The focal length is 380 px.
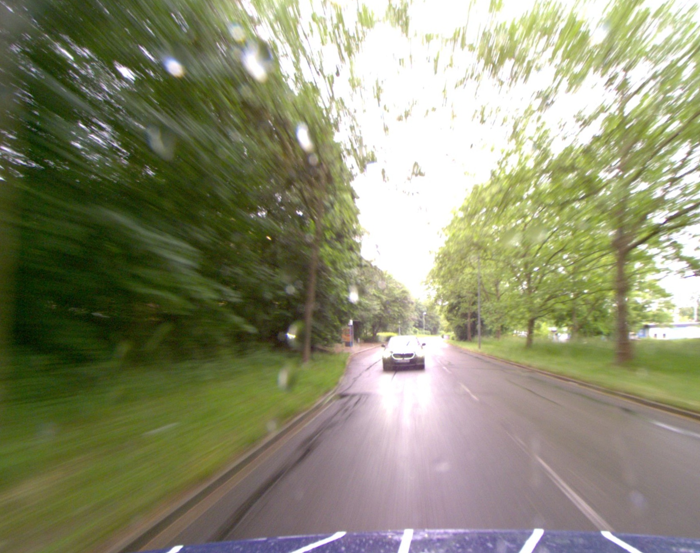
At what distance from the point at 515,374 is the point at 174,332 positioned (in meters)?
12.0

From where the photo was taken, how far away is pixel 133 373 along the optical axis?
9706mm

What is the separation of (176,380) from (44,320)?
2.85 meters

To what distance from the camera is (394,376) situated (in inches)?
586

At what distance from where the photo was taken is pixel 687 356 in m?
10.3

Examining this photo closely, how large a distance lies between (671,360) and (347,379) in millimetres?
11042

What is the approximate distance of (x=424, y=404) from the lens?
8.49m

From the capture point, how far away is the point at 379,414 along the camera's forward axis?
773 cm

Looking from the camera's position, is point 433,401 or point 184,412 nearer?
point 184,412

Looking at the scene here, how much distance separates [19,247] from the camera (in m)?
5.63

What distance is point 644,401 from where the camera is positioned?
717cm

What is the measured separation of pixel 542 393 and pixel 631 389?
2.13m

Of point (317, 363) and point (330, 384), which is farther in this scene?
point (317, 363)

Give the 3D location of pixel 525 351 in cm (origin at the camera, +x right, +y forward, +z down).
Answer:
(1159, 2338, 475)

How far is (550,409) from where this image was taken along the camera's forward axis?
739 cm

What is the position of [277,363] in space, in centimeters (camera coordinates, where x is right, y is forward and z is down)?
(-251, 1418, 317)

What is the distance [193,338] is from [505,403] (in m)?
9.17

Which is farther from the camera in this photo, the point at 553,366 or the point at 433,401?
the point at 553,366

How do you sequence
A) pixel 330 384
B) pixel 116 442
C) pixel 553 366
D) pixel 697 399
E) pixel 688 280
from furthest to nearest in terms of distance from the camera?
pixel 688 280
pixel 553 366
pixel 330 384
pixel 697 399
pixel 116 442

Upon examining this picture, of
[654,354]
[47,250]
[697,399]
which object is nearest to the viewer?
[47,250]

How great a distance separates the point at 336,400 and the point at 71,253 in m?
6.65

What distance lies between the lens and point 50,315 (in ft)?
23.8

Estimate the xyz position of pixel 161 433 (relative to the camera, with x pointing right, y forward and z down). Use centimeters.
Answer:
(-259, 562, 222)
